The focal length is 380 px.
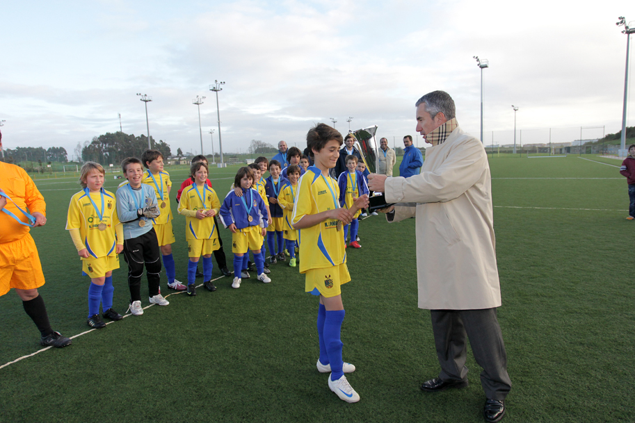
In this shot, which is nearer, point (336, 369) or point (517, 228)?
point (336, 369)

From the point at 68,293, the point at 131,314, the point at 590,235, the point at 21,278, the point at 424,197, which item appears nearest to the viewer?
the point at 424,197

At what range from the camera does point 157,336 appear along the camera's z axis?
12.4 ft

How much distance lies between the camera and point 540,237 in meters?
7.51

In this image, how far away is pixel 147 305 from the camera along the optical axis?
4.62 m

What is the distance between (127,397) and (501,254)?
573cm

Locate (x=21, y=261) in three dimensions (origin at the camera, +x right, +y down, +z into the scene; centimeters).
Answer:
(-260, 44, 320)

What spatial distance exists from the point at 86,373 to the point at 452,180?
3.28 meters

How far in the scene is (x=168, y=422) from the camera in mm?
2513

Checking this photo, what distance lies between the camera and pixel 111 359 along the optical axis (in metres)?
3.34

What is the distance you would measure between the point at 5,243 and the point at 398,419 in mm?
3435

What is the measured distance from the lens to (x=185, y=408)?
265 cm

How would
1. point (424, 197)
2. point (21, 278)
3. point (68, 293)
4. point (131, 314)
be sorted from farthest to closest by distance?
point (68, 293) → point (131, 314) → point (21, 278) → point (424, 197)

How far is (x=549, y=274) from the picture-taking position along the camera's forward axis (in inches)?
210

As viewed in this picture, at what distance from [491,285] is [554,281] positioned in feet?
10.4

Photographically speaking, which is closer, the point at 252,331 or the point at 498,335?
the point at 498,335

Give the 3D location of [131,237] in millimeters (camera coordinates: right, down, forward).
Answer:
(-2123, 302, 4228)

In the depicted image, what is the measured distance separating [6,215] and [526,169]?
2964cm

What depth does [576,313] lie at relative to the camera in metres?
4.05

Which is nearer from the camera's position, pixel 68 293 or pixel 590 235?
pixel 68 293

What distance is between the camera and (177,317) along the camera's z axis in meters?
4.26

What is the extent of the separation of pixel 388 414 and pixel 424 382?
45cm

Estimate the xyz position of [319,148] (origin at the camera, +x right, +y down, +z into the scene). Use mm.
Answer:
(11, -441, 2691)
